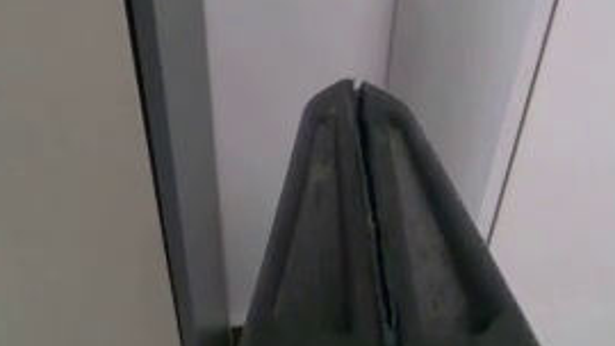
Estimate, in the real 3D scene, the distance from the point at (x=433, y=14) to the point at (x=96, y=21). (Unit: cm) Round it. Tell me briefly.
My estimate is 30 cm.
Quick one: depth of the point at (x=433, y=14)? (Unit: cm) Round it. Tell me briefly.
57 cm.
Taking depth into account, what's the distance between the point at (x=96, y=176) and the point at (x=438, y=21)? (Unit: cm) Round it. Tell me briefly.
Roughly 28 cm in a straight line.
